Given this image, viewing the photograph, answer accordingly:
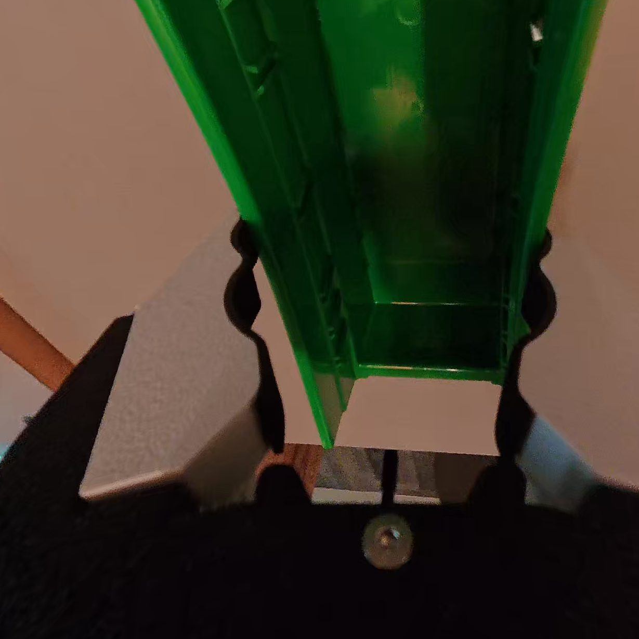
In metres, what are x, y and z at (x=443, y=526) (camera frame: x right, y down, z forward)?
(0.016, 0.025, 0.054)

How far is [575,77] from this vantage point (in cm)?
7.2

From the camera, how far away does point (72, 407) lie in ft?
0.266

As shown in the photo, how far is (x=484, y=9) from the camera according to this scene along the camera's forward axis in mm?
123

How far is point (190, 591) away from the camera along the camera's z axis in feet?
0.178

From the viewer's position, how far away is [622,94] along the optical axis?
0.487 feet

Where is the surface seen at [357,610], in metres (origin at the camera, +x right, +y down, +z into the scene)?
(0.005, 0.030, 0.050)

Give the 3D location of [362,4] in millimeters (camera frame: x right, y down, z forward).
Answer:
(16, -115, 136)

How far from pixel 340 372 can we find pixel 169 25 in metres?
0.157

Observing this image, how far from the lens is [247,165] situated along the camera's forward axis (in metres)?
0.116

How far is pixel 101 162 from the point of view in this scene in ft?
0.842

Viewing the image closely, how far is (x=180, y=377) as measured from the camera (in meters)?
0.083

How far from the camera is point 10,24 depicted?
0.204 meters

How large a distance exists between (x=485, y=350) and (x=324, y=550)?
0.180 metres
